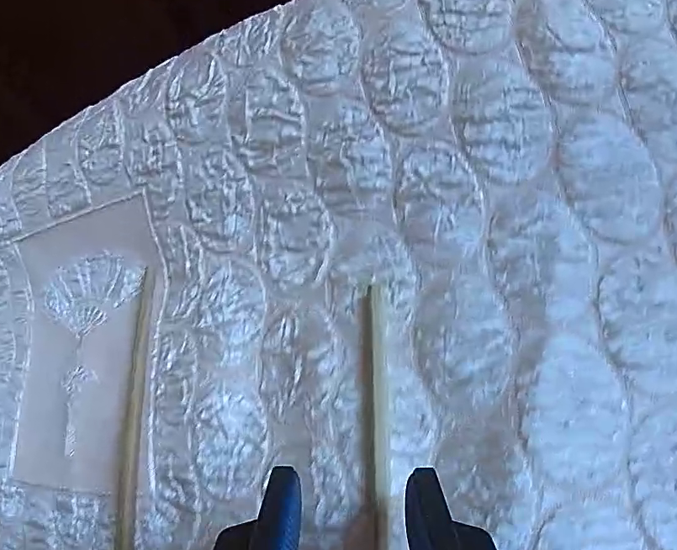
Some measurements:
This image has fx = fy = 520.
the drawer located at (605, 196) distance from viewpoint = drawer not found
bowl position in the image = not in this picture
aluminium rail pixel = aluminium rail not visible
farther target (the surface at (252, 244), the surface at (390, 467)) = the surface at (252, 244)
